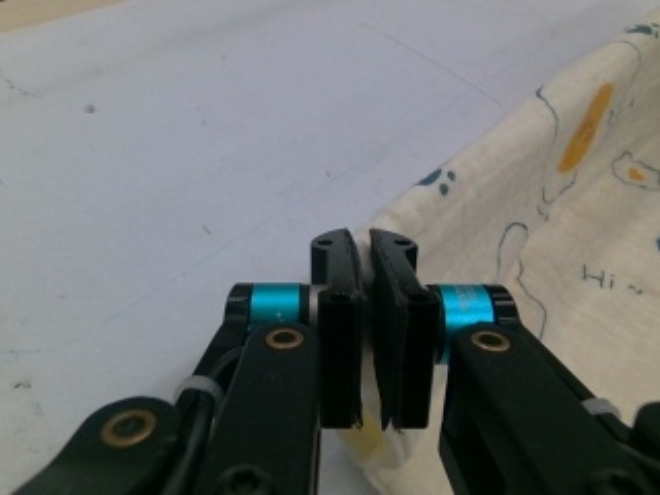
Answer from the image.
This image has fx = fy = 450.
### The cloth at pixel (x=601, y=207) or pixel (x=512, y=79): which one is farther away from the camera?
pixel (x=512, y=79)

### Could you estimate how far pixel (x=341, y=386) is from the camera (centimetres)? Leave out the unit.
8.3

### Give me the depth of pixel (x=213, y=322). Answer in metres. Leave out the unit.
0.164

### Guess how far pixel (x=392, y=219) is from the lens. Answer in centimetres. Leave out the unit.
14.3

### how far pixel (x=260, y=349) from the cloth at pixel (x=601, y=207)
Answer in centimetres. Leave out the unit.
21.7

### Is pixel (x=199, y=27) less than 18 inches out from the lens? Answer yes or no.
yes

